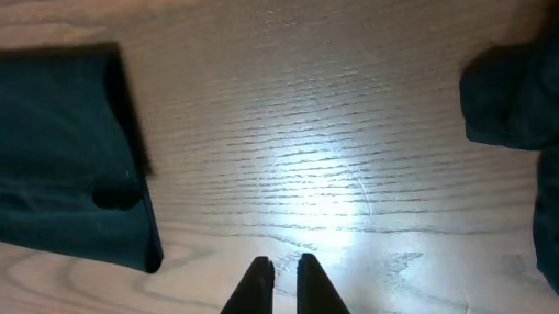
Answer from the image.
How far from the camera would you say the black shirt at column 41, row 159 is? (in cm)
29.4 cm

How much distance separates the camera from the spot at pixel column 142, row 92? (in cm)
25.2 cm

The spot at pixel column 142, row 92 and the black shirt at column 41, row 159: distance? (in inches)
4.6 in

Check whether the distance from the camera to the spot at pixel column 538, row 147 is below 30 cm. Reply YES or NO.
YES

